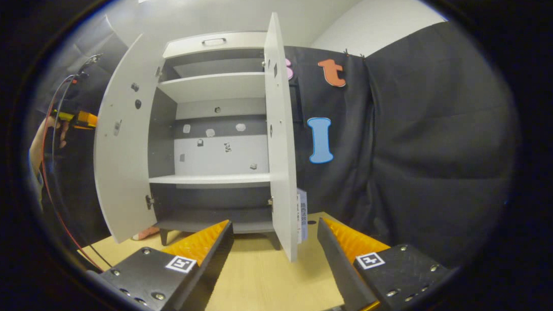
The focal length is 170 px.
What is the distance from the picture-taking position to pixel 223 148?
2.625 ft

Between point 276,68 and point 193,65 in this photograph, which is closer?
point 276,68

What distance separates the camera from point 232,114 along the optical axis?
2.649ft

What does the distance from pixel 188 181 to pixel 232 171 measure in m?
0.331

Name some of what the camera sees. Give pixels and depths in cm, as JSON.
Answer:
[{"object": "wooden floor", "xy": [262, 278], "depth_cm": 36.7}]

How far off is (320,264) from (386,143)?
2.833 ft

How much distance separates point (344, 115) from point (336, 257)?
1.018 m

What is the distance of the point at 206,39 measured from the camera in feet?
1.668

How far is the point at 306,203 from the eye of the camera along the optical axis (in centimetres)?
62.8

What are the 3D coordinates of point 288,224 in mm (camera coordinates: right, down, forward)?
(27, 164, 312)

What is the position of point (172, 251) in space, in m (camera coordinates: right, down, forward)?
(-0.072, 0.076, 0.077)

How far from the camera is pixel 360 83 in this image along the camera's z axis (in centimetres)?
94.5

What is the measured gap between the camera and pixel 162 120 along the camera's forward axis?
1.919ft

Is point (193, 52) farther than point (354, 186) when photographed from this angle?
No

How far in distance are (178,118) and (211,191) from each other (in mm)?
488

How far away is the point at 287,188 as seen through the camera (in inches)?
11.93

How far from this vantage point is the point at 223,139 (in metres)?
0.801

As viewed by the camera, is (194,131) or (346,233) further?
(194,131)
